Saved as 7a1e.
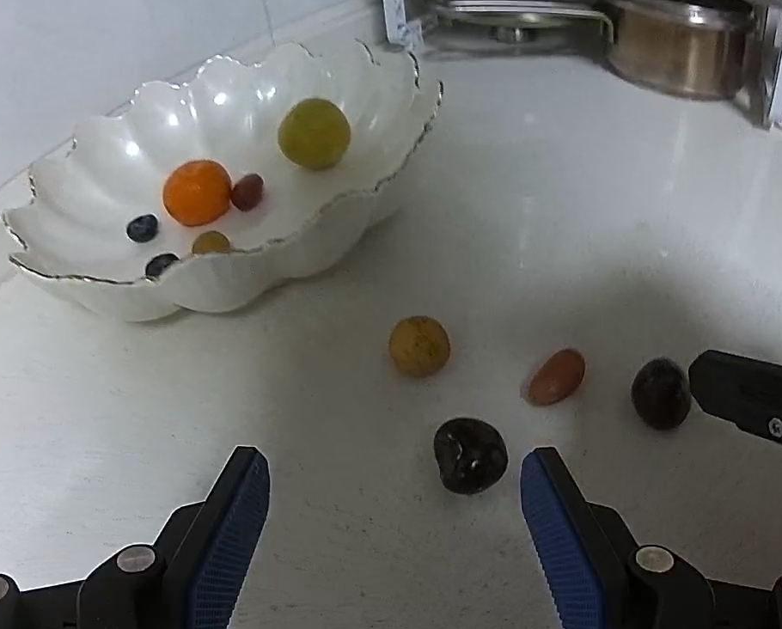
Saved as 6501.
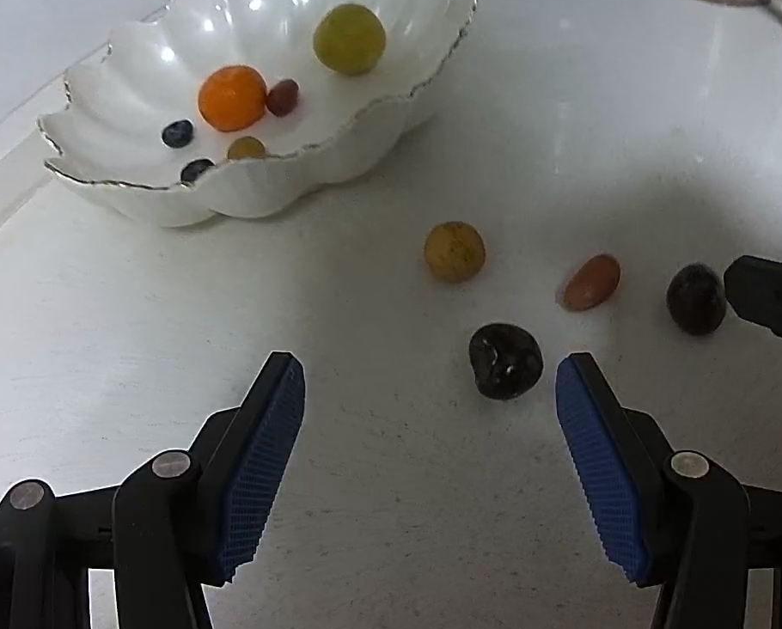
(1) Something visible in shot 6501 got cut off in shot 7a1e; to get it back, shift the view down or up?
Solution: down
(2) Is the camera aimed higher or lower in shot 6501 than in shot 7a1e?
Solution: lower
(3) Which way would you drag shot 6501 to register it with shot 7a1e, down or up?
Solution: down
